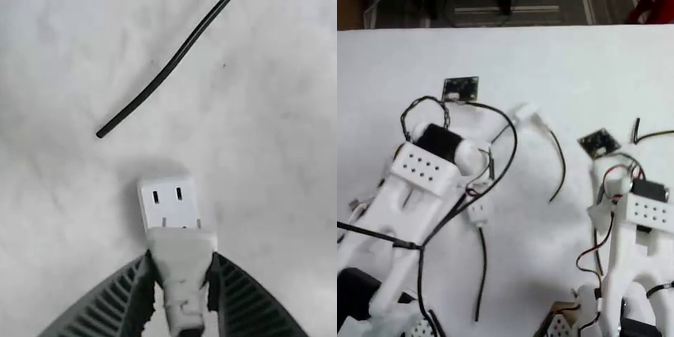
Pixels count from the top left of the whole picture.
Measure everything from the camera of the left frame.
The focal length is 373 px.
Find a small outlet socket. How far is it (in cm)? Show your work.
Pixel: (166, 203)
Endpoints: (140, 207), (196, 200)
Apparent size = √((196 - 140)² + (207 - 200)²) = 56 px
Physical size ≈ 3.2 cm
Distance from the camera = focal length × physical size / apparent size = 373 × 3.2 / 56 = 21.3 cm
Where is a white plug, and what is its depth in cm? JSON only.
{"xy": [178, 291], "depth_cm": 11.2}
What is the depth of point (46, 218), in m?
0.215
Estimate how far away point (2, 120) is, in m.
0.203
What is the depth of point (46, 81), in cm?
20.1
